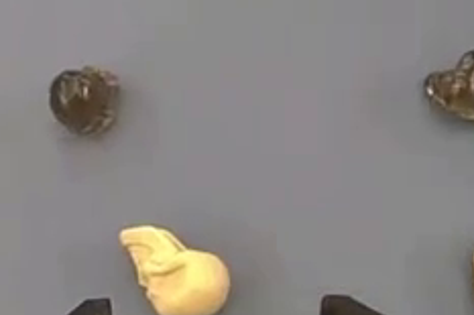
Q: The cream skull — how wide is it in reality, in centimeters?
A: 1.9 cm
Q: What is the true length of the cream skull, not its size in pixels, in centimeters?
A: 2.9 cm
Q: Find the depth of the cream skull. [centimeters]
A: 17.5 cm
